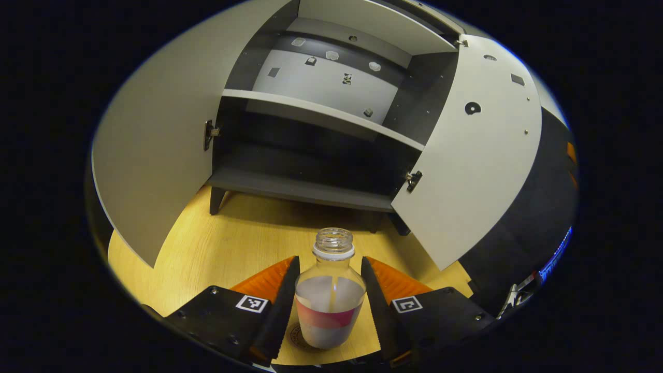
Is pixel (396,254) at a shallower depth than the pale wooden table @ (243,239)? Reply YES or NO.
NO
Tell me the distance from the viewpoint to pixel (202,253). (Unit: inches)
9.5 inches
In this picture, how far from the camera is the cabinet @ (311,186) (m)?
0.368 metres
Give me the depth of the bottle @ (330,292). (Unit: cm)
9.5 centimetres
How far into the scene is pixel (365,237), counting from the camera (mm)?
443 millimetres
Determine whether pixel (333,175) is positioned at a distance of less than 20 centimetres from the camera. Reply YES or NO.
NO
